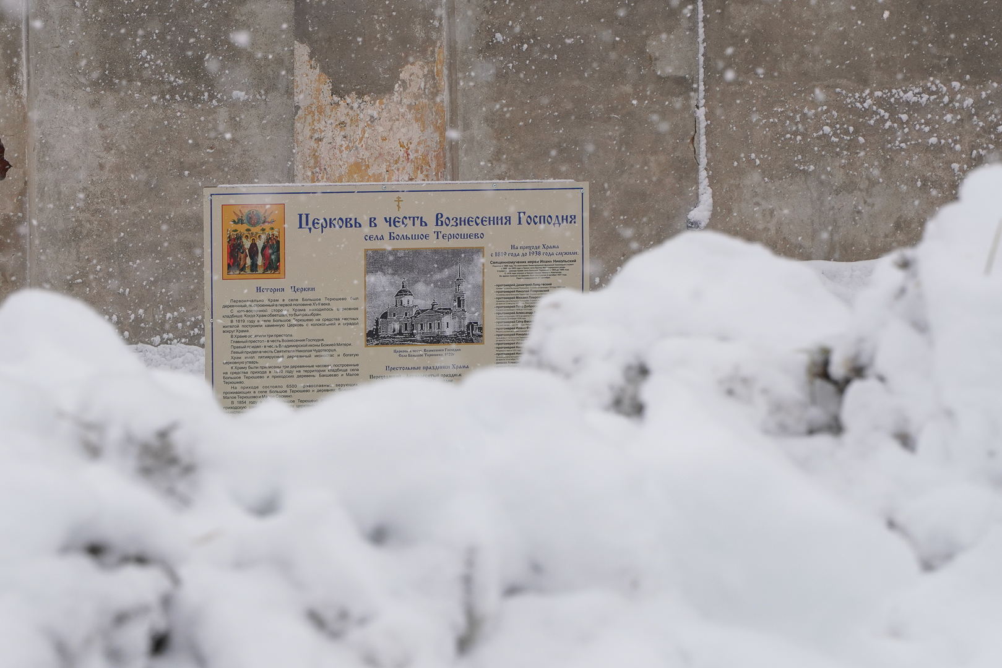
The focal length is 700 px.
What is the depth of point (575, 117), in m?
2.448
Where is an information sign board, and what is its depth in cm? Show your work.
Location: (379, 281)
Opposite edges: (207, 310), (586, 242)
Size in pixels = √((586 - 207)² + (310 - 242)²) = 385 px
Actual size ≈ 122.6 cm
Depth = focal length × actual size / size in pixels = 700 × 122.6 / 385 = 222.9 cm
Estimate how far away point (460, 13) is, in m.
2.481
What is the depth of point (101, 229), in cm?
249.7
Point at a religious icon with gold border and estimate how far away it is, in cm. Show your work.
Location: (254, 242)
Opposite edges: (254, 205), (254, 278)
Size in pixels = 278 - 205 = 73 px
Actual size ≈ 23.3 cm
Depth = focal length × actual size / size in pixels = 700 × 23.3 / 73 = 223.4 cm
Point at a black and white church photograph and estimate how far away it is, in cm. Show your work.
Location: (424, 297)
Opposite edges: (366, 299), (483, 292)
Size in pixels = √((483 - 366)² + (299 - 292)²) = 117 px
Actual size ≈ 37.4 cm
Depth = focal length × actual size / size in pixels = 700 × 37.4 / 117 = 223.8 cm
